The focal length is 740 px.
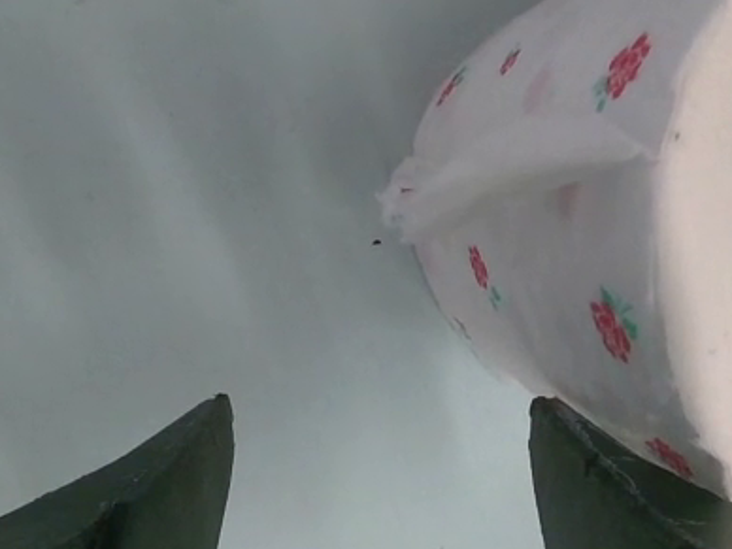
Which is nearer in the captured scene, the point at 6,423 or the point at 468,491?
the point at 6,423

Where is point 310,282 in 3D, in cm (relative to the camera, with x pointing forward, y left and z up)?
(19.5, 1.5, -0.2)

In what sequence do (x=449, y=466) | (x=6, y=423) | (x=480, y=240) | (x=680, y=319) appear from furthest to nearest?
(x=449, y=466), (x=6, y=423), (x=480, y=240), (x=680, y=319)

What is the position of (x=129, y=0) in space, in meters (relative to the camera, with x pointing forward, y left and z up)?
(0.178, 0.055, 0.064)

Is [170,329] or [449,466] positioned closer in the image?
[170,329]

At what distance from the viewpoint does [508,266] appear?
0.137 m

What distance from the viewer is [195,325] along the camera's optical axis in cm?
19.0

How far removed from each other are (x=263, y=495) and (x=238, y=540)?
1.5cm

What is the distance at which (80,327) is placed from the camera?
0.604 ft

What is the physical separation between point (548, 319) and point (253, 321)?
0.294 feet

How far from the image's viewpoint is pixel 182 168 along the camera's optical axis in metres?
0.185

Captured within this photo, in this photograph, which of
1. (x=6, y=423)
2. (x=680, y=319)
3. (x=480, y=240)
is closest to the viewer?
(x=680, y=319)

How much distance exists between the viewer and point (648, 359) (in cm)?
10.0

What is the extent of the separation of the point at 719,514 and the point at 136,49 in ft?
0.519

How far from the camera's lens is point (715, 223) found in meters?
0.091

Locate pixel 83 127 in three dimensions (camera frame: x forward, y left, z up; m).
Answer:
(0.179, 0.067, 0.035)

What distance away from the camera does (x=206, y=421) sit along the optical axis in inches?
5.09

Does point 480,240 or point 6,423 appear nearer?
point 480,240

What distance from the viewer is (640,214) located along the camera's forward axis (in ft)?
0.302

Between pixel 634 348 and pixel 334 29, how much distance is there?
12.2 centimetres

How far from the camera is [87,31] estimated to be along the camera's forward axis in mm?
177

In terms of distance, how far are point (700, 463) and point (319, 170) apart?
0.402 feet

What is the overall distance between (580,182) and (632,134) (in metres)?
0.012
